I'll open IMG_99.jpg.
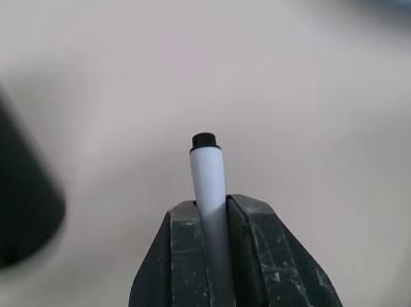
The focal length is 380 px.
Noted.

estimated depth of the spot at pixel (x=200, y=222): 0.08 meters
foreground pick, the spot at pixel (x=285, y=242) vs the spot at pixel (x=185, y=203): The spot at pixel (x=285, y=242)
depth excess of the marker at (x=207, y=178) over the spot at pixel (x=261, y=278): 0.03 meters
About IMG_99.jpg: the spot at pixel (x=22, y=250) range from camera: 0.15 meters
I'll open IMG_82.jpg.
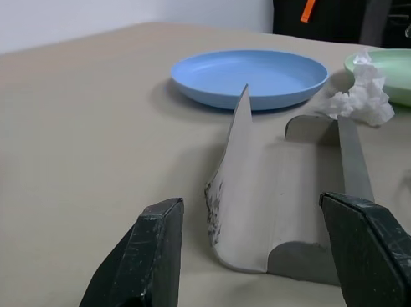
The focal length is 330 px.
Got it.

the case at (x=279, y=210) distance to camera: 0.19 meters
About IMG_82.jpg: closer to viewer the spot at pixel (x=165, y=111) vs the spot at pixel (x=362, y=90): The spot at pixel (x=362, y=90)
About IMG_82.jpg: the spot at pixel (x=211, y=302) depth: 0.13 meters
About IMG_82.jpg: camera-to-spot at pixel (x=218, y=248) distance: 0.15 meters
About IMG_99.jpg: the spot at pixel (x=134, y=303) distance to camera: 0.06 meters
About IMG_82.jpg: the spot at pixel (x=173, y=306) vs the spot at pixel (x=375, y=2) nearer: The spot at pixel (x=173, y=306)
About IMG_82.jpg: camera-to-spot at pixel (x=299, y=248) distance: 0.13 meters
